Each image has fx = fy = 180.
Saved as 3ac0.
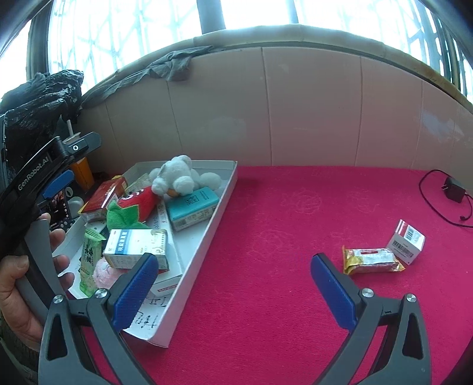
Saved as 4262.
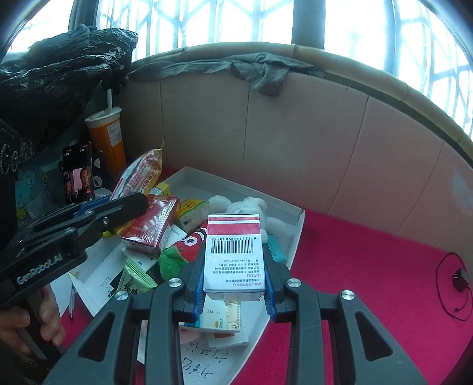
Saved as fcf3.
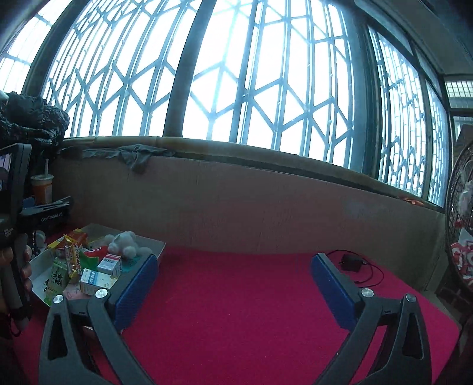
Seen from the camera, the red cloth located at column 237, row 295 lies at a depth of 33.7 centimetres.
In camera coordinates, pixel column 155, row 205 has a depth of 46.5 centimetres.
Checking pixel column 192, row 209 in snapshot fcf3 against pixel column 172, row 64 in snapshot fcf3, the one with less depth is pixel column 192, row 209 in snapshot fcf3.
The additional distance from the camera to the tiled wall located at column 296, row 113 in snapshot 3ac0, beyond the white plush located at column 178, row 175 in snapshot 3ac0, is 6.4 centimetres.
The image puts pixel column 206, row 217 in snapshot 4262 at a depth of 25.3 centimetres.
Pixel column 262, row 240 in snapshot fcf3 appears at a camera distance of 53.0 centimetres.
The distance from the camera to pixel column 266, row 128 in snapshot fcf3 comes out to 68.4 centimetres.
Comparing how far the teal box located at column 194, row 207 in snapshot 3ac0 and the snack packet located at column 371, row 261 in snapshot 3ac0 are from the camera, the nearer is the snack packet.
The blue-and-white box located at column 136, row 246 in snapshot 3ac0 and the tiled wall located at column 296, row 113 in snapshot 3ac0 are 33.6 centimetres apart.
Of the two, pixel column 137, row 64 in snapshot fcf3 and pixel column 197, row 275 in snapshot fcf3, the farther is pixel column 137, row 64 in snapshot fcf3.
